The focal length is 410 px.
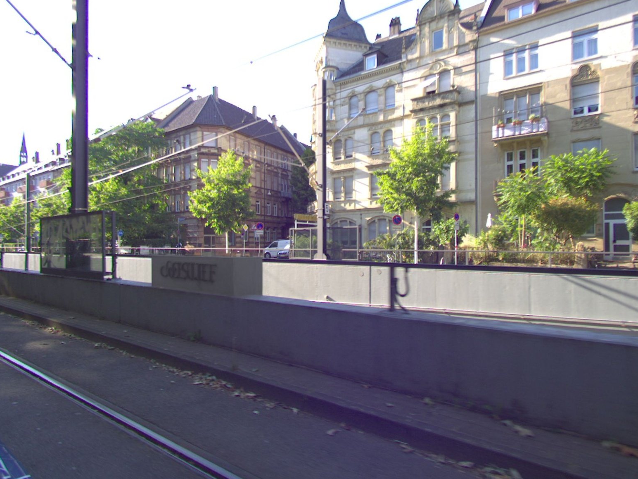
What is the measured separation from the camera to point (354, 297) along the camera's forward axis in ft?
43.5

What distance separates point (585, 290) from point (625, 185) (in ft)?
64.2

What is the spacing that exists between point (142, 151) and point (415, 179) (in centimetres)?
3924

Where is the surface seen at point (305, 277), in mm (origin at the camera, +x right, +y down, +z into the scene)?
(-473, 1325, 14568)

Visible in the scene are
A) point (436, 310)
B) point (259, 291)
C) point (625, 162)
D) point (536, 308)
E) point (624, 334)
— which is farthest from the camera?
point (625, 162)

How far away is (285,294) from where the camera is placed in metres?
15.1

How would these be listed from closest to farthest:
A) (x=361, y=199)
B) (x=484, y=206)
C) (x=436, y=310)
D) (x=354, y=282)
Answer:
(x=436, y=310) → (x=354, y=282) → (x=484, y=206) → (x=361, y=199)

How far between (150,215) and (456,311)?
46921mm

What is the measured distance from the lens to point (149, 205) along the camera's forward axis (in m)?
56.3

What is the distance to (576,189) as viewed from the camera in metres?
25.8

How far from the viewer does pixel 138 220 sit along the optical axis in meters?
43.4

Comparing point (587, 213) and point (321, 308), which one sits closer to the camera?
point (321, 308)

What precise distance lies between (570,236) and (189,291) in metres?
19.9

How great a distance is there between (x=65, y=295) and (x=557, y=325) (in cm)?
1071

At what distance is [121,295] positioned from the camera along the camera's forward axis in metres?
6.57

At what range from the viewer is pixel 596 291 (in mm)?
9293

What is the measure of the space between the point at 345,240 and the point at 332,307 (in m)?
2.22

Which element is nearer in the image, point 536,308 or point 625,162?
point 536,308

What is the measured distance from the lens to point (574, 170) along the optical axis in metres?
24.5

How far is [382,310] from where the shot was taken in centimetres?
1263

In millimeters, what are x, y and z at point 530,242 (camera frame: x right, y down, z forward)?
(13245, 212, 25904)

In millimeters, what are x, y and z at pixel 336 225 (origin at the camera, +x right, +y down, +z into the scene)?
(1611, -1282, 37417)

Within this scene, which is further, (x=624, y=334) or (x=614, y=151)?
(x=614, y=151)
